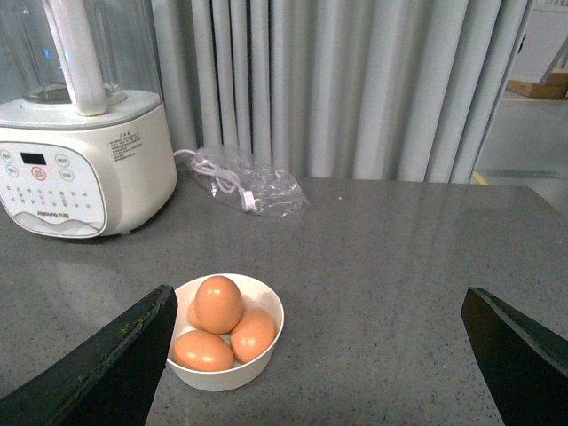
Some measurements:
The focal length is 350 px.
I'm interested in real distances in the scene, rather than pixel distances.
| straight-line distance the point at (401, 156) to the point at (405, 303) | 39.0 centimetres |
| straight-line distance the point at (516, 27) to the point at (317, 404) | 61.6 centimetres |
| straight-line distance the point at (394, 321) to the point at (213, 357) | 20.0 centimetres |
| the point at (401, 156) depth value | 71.4 centimetres |
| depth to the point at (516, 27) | 54.6 centimetres |
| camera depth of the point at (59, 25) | 37.6 centimetres |
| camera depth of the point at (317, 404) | 30.3 centimetres |
